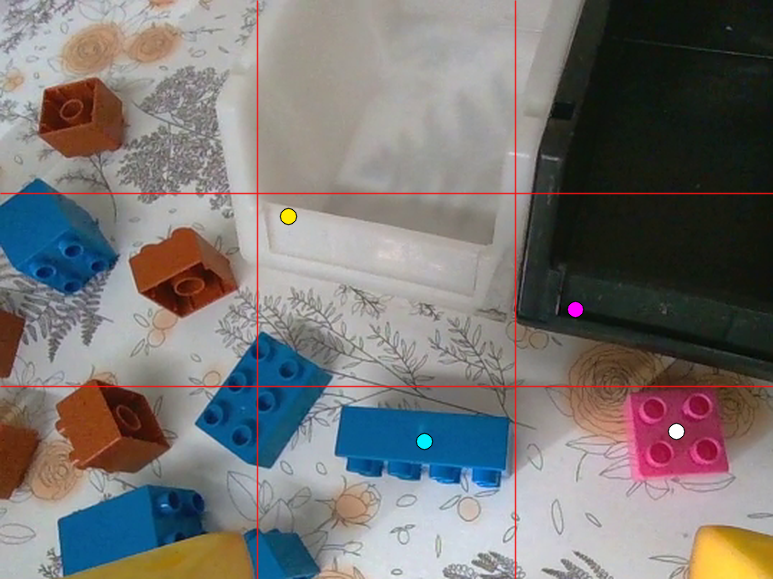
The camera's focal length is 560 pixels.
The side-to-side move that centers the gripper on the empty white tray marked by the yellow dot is 7 cm to the left.
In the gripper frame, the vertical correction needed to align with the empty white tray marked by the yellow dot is 2 cm up.
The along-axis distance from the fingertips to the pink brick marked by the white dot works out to 10 cm.
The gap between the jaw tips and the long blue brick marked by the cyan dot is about 11 cm.
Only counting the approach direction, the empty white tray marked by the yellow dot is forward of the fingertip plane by 16 cm.
